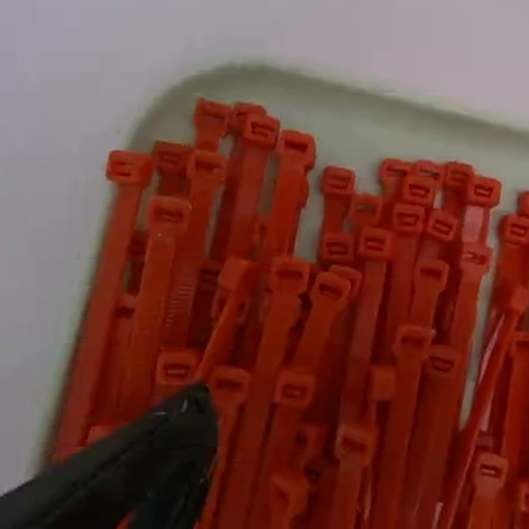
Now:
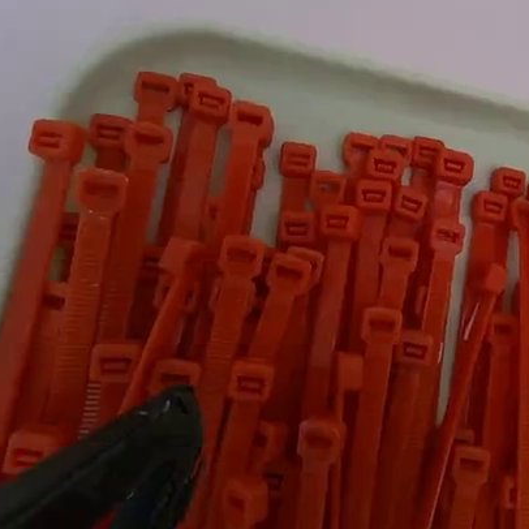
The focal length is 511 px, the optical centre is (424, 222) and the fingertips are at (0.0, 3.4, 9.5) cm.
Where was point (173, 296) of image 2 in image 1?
[229, 310]
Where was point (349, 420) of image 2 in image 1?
[381, 427]
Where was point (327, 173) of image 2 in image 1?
[365, 196]
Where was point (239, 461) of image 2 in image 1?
[282, 460]
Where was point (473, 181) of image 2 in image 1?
[501, 204]
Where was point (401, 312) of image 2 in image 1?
[431, 328]
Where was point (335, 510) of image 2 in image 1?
[366, 507]
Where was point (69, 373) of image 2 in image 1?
[138, 376]
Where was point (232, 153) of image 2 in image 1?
[280, 178]
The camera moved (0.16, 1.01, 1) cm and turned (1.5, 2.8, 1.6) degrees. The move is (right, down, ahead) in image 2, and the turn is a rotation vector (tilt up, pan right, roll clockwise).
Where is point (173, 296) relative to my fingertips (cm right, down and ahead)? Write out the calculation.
In image 1: (229, 310)
Lens distortion: small
Without the rotation = (229, 310) rotated by (-1.5, -2.8, -1.6) degrees = (202, 332)
Disparity in y = 332 - 296 = 36 px
Pixels from centre = 332 - 222 = 110 px
Depth = (focal length × move down - pixels from centre × move ahead) / disparity = (511 × 1.01 - 110 × 1) / 36 = (516.11 - 110) / 36 = 406.11 / 36 = 11.3 cm
Right of the camera = (x - centre x) × depth / focal length = (173 - 424) × 11.3 / 511 = -5.6 cm
Down from the camera = (y - centre y) × depth / focal length = (296 - 222) × 11.3 / 511 = 1.6 cm
Offset = (right, down, depth) - fingertips = (-5.6, 1.6, 11.3) - (0.0, 3.4, 9.5) = (-5.6, -1.8, 1.8) cm
Would the fingertips close on that exact spot? no
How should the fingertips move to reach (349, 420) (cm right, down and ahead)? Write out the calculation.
In image 1: (381, 427)
Lens distortion: small
Without the rotation = (381, 427) rotated by (-1.5, -2.8, -1.6) degrees = (361, 445)
Disparity in y = 445 - 420 = 25 px
Pixels from centre = 445 - 222 = 223 px
Depth = (focal length × move down - pixels from centre × move ahead) / disparity = (511 × 1.01 - 223 × 1) / 25 = (516.11 - 223) / 25 = 293.11 / 25 = 11.7 cm
Right of the camera = (x - centre x) × depth / focal length = (349 - 424) × 11.7 / 511 = -1.7 cm
Down from the camera = (y - centre y) × depth / focal length = (420 - 222) × 11.7 / 511 = 4.5 cm
Offset = (right, down, depth) - fingertips = (-1.7, 4.5, 11.7) - (0.0, 3.4, 9.5) = (-1.7, 1.1, 2.2) cm
Would the fingertips close on that exact spot? no
